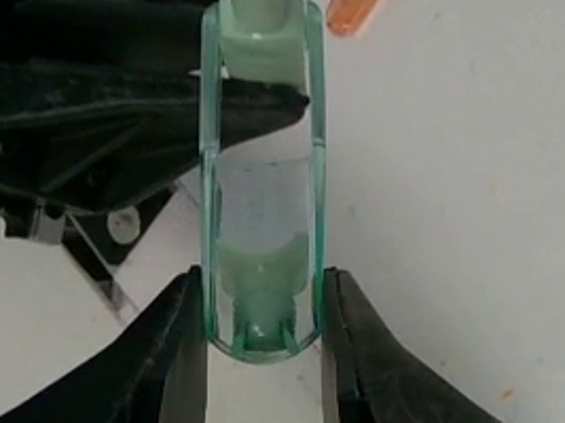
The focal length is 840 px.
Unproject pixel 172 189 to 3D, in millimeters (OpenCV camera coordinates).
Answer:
(-73, -15, 558)

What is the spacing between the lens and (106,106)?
8.07 inches

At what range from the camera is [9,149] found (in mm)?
223

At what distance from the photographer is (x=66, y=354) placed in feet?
2.030

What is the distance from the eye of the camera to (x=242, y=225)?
15.1 cm

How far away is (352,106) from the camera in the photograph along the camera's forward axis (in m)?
0.482

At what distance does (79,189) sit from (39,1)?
5.9 cm

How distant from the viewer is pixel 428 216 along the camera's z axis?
45.7 cm

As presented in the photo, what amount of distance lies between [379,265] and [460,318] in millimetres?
55

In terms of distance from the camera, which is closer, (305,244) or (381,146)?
(305,244)

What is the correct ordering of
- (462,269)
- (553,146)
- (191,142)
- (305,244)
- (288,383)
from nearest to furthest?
1. (305,244)
2. (191,142)
3. (553,146)
4. (462,269)
5. (288,383)

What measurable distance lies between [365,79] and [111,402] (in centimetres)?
40.6

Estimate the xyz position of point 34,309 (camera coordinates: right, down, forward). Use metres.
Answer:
(-0.187, 0.074, 0.638)

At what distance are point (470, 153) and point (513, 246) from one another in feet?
0.177

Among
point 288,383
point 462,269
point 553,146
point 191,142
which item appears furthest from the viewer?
point 288,383

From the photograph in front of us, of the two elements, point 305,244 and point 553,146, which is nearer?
point 305,244

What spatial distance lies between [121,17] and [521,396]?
0.311 meters

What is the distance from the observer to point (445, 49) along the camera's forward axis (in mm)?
449

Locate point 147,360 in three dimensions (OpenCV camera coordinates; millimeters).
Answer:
(-16, 18, 101)

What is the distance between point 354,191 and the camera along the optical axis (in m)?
0.482

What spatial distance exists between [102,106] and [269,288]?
0.261ft

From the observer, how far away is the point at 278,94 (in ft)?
0.545
